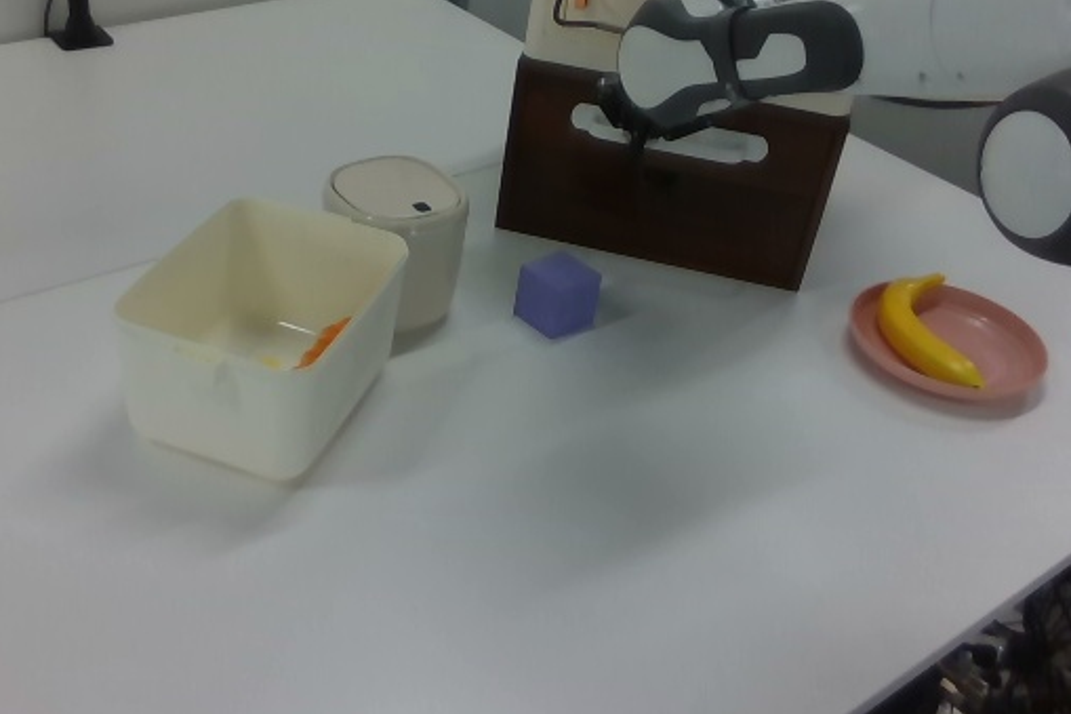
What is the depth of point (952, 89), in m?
0.807
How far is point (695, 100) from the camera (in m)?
0.975
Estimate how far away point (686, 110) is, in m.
0.990
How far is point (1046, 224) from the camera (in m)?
0.660
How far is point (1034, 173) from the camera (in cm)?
65.6
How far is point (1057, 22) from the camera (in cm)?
70.8
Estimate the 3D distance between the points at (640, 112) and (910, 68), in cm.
44.7
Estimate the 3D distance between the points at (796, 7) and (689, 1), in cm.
14.6
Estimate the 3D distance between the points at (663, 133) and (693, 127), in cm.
3.6
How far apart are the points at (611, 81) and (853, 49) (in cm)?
42.6
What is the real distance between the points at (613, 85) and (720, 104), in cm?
24.6
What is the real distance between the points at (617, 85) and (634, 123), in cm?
5.0
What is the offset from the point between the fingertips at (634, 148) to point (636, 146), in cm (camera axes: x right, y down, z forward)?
0.1, -0.1, -0.7
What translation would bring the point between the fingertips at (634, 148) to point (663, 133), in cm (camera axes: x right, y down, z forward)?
2.3, -1.0, -4.3
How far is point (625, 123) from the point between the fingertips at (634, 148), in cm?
5.1
